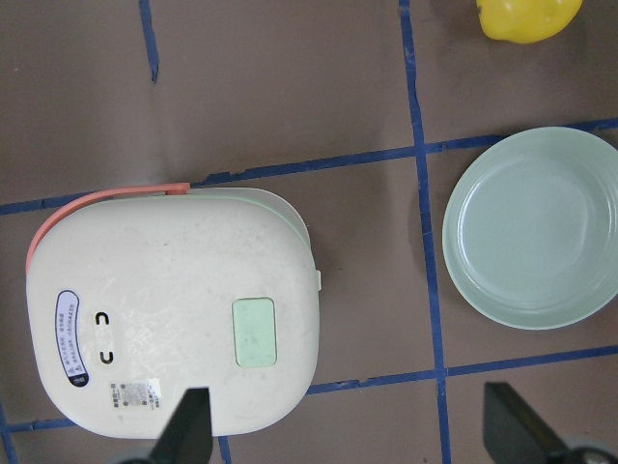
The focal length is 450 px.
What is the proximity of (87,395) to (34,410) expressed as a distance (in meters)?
0.272

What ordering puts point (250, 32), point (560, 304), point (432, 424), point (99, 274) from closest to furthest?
1. point (99, 274)
2. point (250, 32)
3. point (560, 304)
4. point (432, 424)

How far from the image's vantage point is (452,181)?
0.446 m

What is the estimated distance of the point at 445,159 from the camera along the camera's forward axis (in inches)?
17.42

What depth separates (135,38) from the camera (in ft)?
1.382

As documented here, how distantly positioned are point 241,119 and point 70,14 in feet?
0.611

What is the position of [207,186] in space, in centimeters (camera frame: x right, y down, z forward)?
(-10.7, -4.3, 44.5)

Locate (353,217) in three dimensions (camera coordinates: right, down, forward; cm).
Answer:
(3.9, -1.2, 45.1)

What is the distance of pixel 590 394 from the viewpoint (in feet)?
1.594

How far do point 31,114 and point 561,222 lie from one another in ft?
1.751

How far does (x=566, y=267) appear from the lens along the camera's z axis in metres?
0.454

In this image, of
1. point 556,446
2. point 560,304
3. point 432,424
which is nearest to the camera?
point 556,446

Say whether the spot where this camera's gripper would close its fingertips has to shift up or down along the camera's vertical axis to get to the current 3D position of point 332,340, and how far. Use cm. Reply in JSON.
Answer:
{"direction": "down", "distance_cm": 5.8}

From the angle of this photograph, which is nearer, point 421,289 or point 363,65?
point 363,65

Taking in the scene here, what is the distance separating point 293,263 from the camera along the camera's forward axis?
0.278 m

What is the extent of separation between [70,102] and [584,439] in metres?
0.646

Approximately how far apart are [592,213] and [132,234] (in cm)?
42.5

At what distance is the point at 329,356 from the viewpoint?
1.559ft

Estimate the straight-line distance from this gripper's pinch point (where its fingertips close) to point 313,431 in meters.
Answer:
0.368

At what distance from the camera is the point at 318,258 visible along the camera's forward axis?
45.8 centimetres

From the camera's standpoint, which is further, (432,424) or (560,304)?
(432,424)

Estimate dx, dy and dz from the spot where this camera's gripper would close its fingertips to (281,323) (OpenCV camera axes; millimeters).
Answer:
(-32, -1, 119)

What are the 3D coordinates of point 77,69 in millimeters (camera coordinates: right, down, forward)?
(-227, -153, 425)

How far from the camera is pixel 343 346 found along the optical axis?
0.474 meters

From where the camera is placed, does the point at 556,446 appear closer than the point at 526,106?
Yes

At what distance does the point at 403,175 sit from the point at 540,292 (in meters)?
0.186

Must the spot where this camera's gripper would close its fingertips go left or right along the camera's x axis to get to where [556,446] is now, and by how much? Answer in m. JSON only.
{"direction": "right", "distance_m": 0.050}
